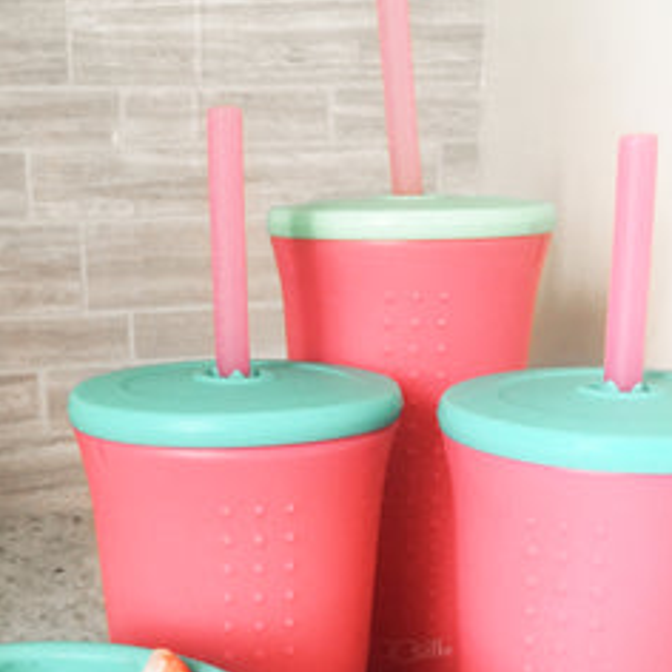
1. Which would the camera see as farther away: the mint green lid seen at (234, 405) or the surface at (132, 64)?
surface at (132, 64)
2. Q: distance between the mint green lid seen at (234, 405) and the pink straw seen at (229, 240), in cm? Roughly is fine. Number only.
5
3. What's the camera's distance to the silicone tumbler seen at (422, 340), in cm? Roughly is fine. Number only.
48
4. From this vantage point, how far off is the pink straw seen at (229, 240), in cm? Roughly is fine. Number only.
45
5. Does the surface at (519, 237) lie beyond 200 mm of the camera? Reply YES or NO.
YES
